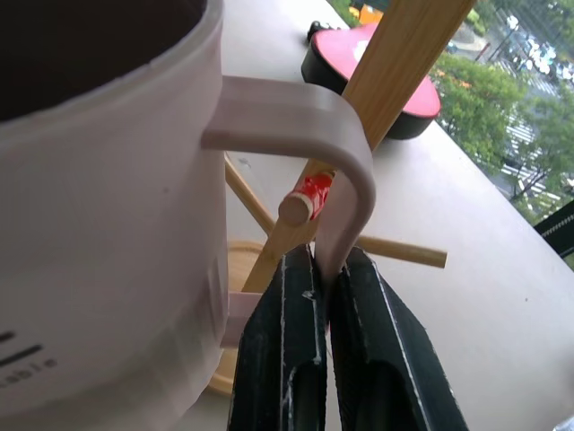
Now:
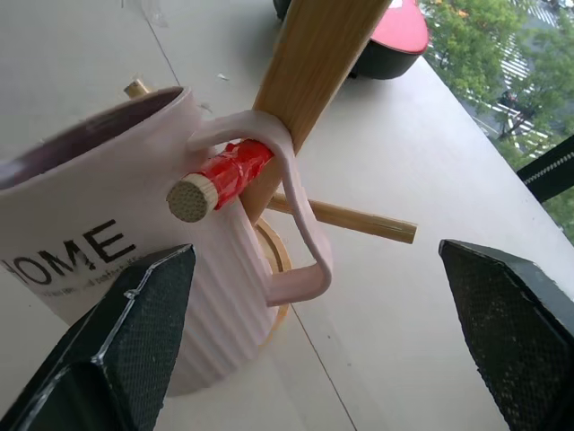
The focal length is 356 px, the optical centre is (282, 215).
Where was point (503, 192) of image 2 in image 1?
[522, 244]
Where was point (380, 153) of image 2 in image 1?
[401, 206]
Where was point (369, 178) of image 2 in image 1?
[392, 227]
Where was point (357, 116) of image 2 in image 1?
[378, 171]
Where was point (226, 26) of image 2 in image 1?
hidden
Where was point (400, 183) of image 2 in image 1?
[422, 233]
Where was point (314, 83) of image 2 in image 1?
moved
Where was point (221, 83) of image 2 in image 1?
hidden
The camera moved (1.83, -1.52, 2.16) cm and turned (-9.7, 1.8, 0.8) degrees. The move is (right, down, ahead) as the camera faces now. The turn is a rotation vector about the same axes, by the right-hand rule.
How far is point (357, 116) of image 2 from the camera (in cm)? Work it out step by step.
Same point in image 1: (378, 171)
Lens distortion: small
With the camera's turn undone = (378, 171) rotated by (9.7, -1.8, -0.8) degrees = (368, 107)
Parallax in x = 368 - 357 = 11 px
Pixels from centre = 368 - 282 = 86 px
Depth = (focal length · move right - pixels from centre · move ahead) / parallax = (356 · 1.83 - 86 · 2.16) / 11 = (651.48 - 185.76) / 11 = 465.72 / 11 = 42.3 cm
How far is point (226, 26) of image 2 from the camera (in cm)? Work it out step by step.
Same point in image 1: hidden, so can't triangulate
Depth by eye ≈ 40.9 cm
